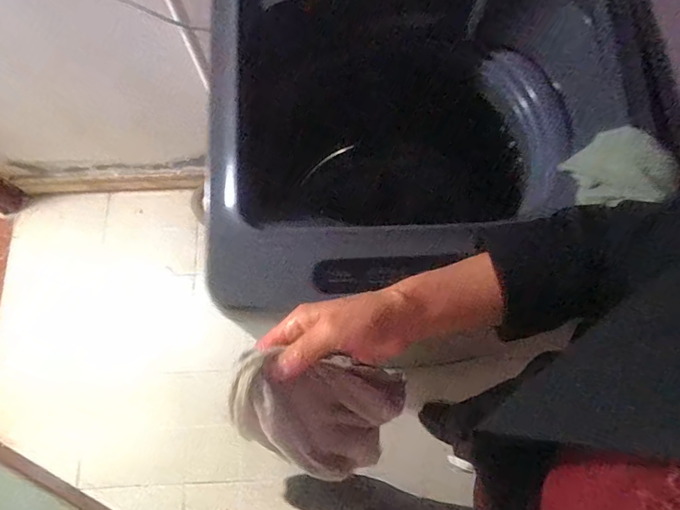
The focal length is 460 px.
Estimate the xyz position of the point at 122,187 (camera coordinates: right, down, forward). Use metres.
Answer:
(-0.662, -0.207, 1.409)

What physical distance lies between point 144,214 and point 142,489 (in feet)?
2.56

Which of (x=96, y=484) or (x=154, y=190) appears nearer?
(x=96, y=484)

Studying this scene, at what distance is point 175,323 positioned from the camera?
54.51 inches

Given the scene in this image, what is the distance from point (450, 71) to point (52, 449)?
4.432 feet

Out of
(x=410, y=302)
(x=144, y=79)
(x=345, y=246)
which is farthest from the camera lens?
(x=144, y=79)

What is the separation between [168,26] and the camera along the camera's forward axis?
82.1cm

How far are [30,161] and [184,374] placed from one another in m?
0.73

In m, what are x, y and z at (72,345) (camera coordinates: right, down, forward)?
(-0.798, 0.269, 1.383)

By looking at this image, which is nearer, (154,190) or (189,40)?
(189,40)

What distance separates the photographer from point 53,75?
39.97 inches

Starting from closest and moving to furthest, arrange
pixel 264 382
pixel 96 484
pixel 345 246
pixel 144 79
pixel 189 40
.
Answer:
pixel 264 382 → pixel 345 246 → pixel 189 40 → pixel 144 79 → pixel 96 484

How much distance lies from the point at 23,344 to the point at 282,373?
1347mm

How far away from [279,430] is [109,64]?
93.1 centimetres

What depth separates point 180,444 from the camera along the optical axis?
4.225ft

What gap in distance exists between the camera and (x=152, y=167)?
1347mm

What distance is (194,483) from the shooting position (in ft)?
4.09

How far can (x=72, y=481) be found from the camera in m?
1.21

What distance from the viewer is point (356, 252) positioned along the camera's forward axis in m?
0.52

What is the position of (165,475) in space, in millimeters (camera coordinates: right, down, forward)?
(-470, 594, 1247)

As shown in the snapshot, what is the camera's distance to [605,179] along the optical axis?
1.780ft

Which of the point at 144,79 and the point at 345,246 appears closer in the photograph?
the point at 345,246

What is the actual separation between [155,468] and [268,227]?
3.384ft
